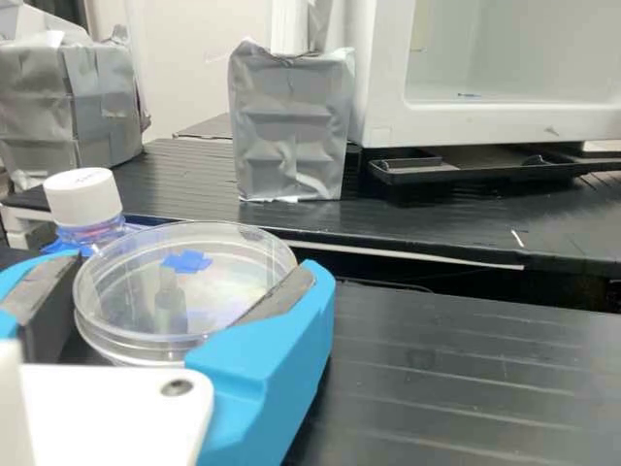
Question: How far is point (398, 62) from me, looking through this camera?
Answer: 13.5in

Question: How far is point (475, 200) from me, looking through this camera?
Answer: 14.4in

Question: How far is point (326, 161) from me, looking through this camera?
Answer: 13.9in

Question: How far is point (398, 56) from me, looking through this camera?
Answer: 13.4in

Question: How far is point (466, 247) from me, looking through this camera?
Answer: 11.1in

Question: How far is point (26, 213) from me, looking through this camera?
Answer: 13.3in

